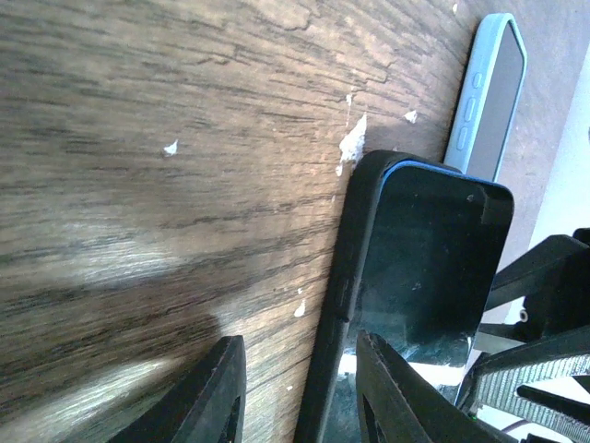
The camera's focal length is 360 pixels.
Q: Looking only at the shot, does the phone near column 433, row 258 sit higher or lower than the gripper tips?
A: higher
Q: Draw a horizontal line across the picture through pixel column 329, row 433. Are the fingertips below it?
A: no
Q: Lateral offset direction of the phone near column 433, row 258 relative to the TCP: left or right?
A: right
